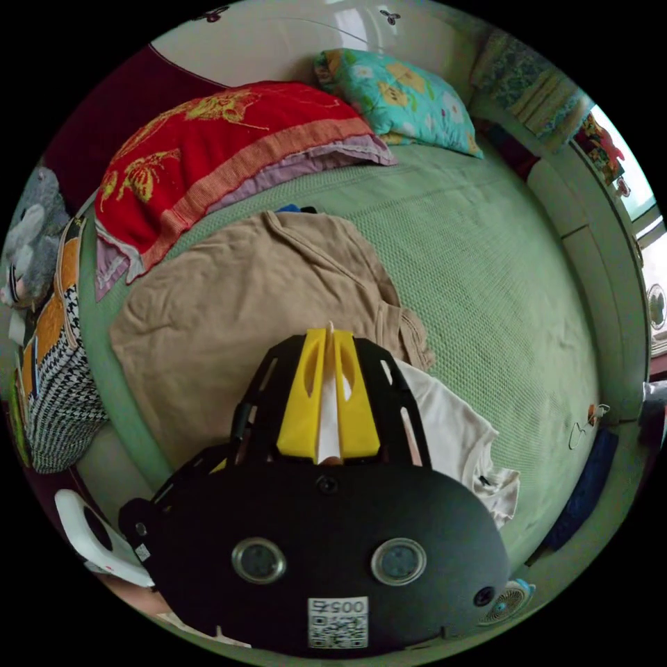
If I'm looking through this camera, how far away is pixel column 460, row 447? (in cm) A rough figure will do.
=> about 25 centimeters
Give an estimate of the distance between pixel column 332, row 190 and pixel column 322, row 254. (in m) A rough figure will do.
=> about 0.20 meters
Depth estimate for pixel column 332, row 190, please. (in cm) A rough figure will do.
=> about 32 centimeters
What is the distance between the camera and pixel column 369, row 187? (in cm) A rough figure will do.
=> about 34 centimeters
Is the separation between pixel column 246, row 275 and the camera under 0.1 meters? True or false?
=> false
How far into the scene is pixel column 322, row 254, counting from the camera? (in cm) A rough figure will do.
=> about 25 centimeters
